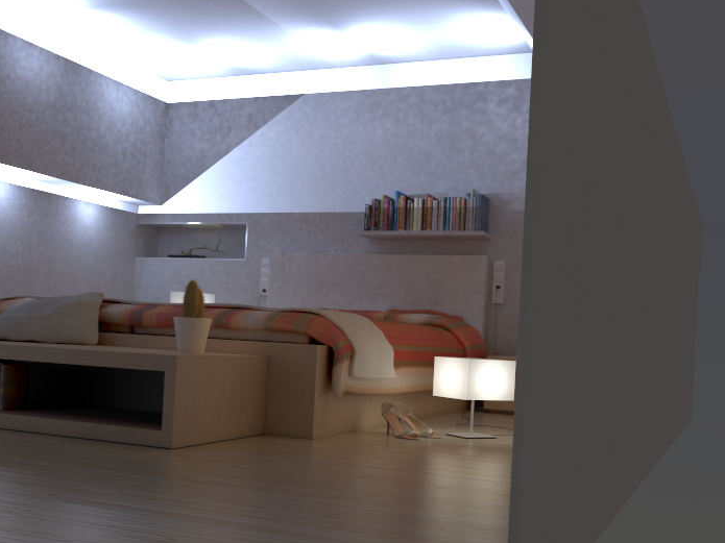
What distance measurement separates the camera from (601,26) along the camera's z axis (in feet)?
5.74

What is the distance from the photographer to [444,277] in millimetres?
6389

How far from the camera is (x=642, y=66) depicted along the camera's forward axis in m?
2.42

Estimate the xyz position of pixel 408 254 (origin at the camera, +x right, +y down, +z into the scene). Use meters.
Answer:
(0.32, -0.11, 6.50)

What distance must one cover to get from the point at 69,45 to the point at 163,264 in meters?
1.85

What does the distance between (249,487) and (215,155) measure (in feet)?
17.2

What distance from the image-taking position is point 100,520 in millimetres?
1818

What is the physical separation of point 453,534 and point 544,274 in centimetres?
79

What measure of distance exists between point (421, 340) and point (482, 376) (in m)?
0.78

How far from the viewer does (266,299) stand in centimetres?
700

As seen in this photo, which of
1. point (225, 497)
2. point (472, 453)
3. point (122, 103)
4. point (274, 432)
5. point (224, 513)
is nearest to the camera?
point (224, 513)

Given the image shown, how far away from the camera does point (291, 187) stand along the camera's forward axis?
7.00m

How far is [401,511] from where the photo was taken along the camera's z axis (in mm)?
2115

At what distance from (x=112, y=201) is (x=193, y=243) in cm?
78

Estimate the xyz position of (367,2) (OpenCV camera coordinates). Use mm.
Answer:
(28, -1590, 5583)

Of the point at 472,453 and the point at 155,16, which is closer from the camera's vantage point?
the point at 472,453

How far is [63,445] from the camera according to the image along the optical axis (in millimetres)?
2895

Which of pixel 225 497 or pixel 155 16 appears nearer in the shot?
pixel 225 497

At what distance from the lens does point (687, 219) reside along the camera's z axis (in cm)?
458

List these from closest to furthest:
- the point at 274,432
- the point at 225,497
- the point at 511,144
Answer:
the point at 225,497 → the point at 274,432 → the point at 511,144

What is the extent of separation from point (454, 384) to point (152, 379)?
1.24 m

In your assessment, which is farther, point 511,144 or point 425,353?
point 511,144

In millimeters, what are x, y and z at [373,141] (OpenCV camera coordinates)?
(81, -943, 6782)
